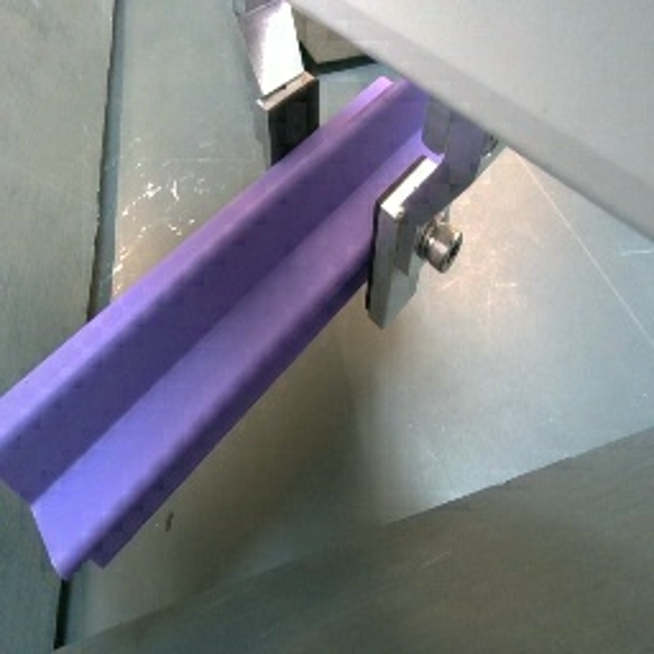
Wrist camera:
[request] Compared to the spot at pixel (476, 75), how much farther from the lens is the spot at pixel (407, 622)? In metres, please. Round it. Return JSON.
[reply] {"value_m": 0.03}
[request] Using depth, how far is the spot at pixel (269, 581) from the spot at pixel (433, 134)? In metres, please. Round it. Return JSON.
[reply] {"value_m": 0.12}
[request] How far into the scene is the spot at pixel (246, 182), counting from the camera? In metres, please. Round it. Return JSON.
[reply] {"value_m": 0.24}
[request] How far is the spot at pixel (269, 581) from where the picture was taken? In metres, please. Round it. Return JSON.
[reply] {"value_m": 0.13}
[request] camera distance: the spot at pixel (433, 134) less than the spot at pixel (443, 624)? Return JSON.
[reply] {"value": false}
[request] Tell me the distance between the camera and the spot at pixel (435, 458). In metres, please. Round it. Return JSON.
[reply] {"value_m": 0.16}
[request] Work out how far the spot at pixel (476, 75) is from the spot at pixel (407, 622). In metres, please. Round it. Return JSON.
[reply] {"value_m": 0.09}
